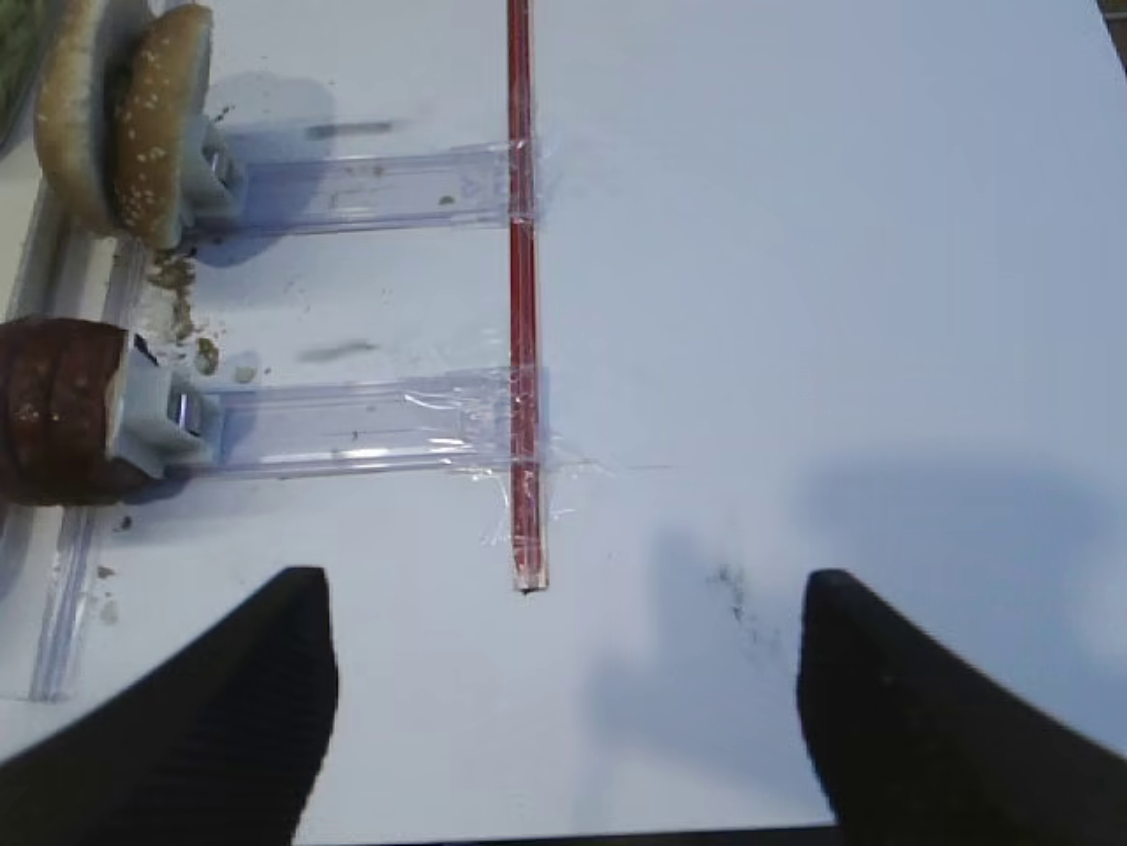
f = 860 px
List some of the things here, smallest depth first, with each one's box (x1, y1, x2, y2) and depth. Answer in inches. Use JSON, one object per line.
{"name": "sesame seed bun", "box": [33, 0, 153, 234], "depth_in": 11.2}
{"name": "white plastic clip", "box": [107, 333, 222, 479], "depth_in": 11.3}
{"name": "sesame seed bun", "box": [114, 5, 213, 250], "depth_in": 11.5}
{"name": "red plastic strip", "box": [507, 0, 548, 592], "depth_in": 12.1}
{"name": "clear plastic rail", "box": [167, 368, 511, 478], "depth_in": 13.0}
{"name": "white plastic clip", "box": [180, 115, 247, 227], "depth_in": 13.6}
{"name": "clear plastic rail", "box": [190, 145, 519, 236], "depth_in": 14.6}

